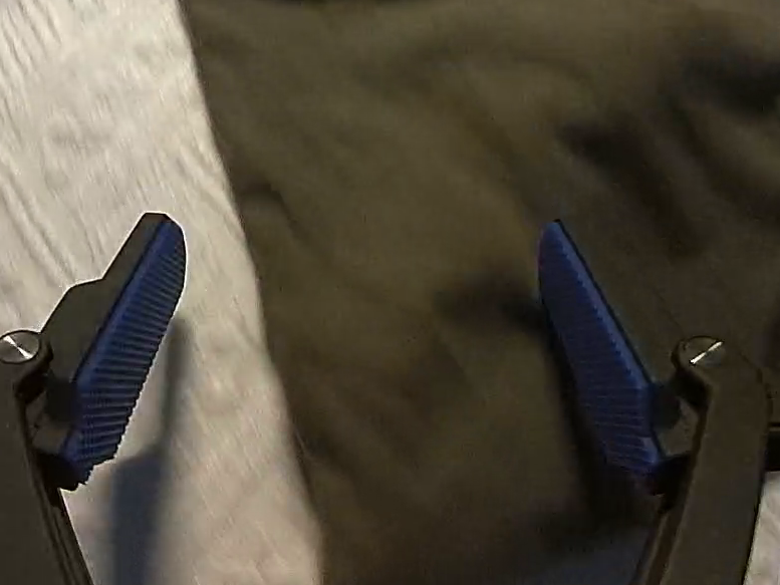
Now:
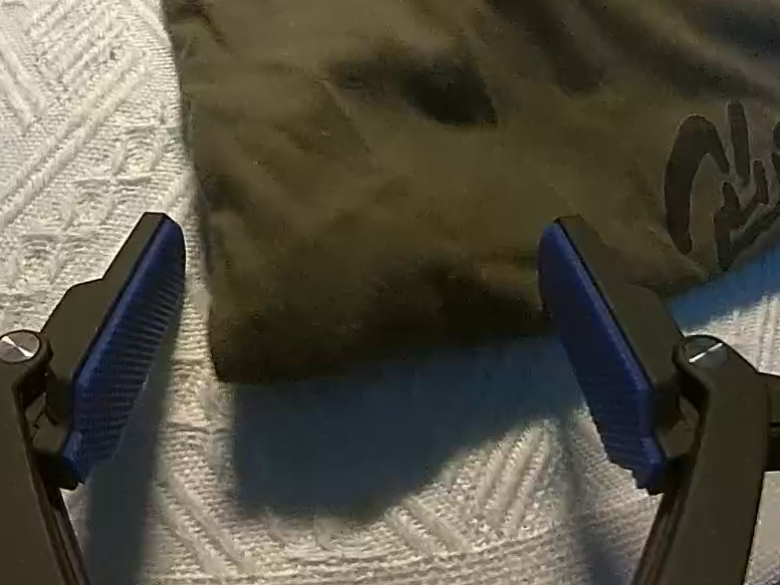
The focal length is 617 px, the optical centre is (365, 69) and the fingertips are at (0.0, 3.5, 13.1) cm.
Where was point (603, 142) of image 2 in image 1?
[707, 316]
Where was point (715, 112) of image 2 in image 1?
out of view
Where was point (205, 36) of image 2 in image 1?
[280, 226]
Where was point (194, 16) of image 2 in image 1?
[265, 198]
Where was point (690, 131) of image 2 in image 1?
out of view
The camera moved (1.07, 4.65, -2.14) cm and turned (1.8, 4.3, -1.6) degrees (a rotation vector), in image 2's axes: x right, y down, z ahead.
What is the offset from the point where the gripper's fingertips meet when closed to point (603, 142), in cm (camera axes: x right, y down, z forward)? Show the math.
In image 1: (707, 316)
Lens distortion: too large to triangulate
Estimated depth ~ 14.7 cm
Right of the camera ~ 6.0 cm
Down from the camera ~ 1.9 cm
Offset = (right, down, depth) - fingertips = (6.0, 1.9, 14.7) - (0.0, 3.5, 13.1) = (6.0, -1.6, 1.6) cm
Between the fingers? no
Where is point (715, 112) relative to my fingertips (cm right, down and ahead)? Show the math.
In image 1: out of view, so can't triangulate
Estimated depth ~ 15.8 cm
Right of the camera ~ 10.1 cm
Down from the camera ~ 1.2 cm
Offset = (right, down, depth) - fingertips = (10.1, 1.2, 15.8) - (0.0, 3.5, 13.1) = (10.1, -2.3, 2.7) cm
Between the fingers? no
